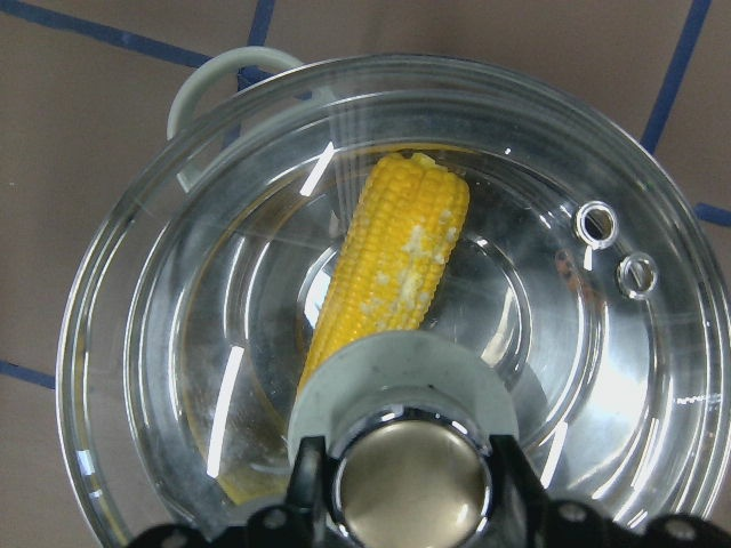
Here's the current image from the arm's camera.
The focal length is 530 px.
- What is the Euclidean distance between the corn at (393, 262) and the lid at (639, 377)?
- 113 millimeters
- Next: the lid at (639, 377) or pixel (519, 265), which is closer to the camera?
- the lid at (639, 377)
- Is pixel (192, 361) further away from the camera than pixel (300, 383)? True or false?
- false
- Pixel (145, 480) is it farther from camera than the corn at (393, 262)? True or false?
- false
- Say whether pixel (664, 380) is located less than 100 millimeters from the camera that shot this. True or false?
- false
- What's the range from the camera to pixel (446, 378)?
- 156 millimeters
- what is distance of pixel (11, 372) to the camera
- 373 millimeters
